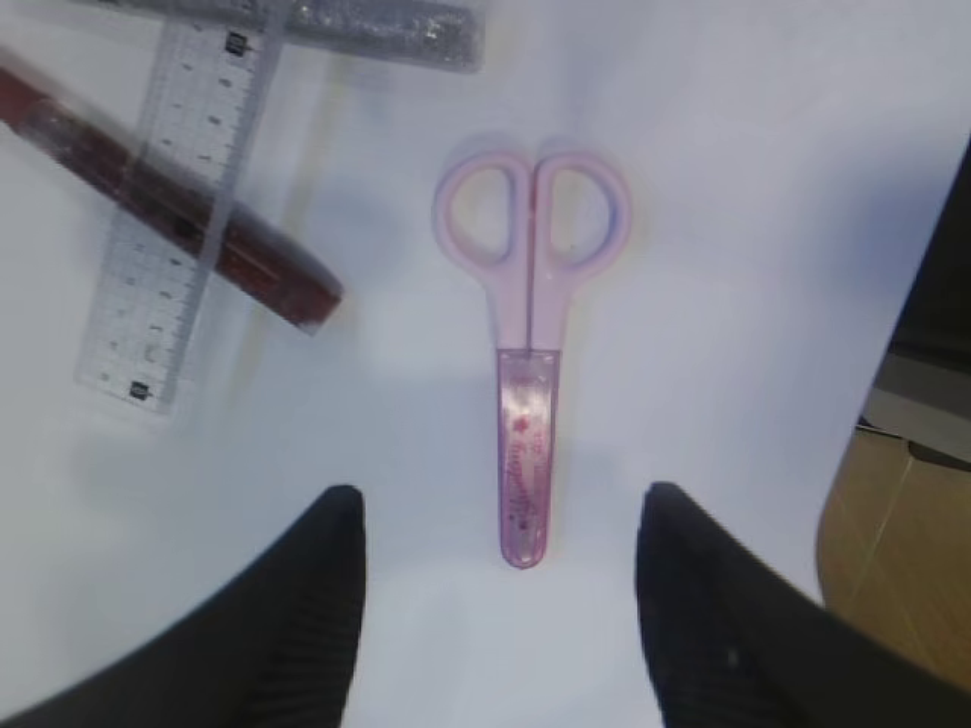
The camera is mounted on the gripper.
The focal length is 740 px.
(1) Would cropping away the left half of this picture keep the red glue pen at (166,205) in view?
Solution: No
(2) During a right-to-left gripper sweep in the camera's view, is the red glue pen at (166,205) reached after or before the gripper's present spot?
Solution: After
